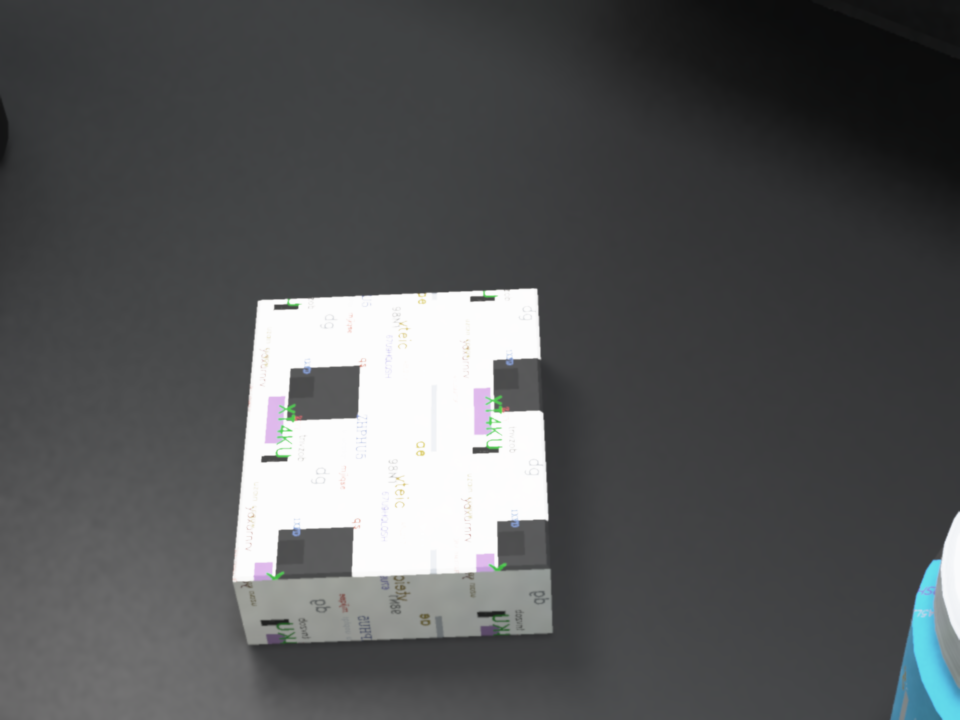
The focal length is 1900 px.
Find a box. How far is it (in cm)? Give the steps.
Pixel: (394, 470)
Edges: (243, 472), (544, 461)
Size in pixels = sqrt((544 - 243)^2 + (472 - 461)^2) = 301 px
Physical size ≈ 7.3 cm
Distance from the camera = focal length * physical size / size in pixels = 1900 * 7.3 / 301 = 46.1 cm
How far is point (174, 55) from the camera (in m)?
0.616
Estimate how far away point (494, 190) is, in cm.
56.5
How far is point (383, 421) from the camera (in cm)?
46.9
